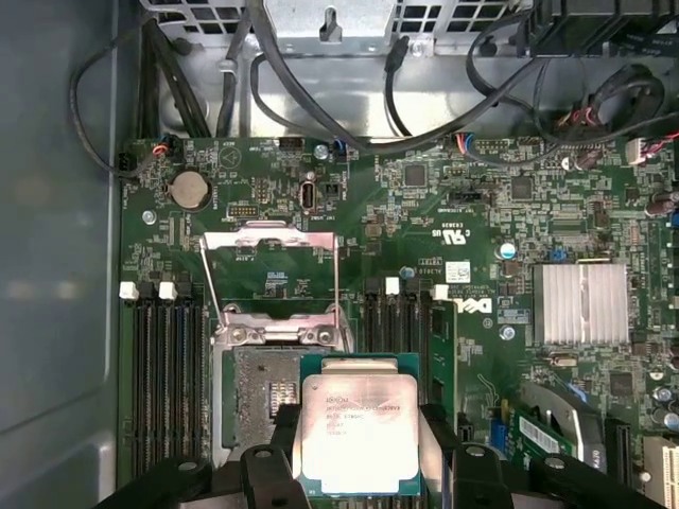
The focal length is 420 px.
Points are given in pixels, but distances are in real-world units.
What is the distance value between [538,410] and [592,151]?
141 millimetres

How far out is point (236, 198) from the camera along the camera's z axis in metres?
0.231

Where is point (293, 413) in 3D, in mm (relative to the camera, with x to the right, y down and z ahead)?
(-16, 55, 150)

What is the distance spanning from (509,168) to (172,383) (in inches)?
8.54

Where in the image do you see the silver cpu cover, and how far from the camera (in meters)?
(265,233), 0.228 meters

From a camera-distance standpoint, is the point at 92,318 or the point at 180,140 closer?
the point at 92,318

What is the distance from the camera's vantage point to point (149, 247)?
0.231m

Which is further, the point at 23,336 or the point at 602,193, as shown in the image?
the point at 602,193

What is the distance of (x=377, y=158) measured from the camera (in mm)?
231

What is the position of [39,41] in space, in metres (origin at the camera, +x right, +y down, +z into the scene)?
(-0.123, -0.090, 0.173)

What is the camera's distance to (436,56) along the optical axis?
0.247 metres

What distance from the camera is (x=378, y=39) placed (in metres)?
0.153

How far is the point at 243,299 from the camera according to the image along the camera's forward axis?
0.229m

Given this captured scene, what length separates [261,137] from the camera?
23.3 cm

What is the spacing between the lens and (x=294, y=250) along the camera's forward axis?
22.9cm

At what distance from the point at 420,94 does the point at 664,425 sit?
22.5cm

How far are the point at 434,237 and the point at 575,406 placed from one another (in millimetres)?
104

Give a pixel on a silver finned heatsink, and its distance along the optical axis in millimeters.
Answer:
[578,301], 215 millimeters
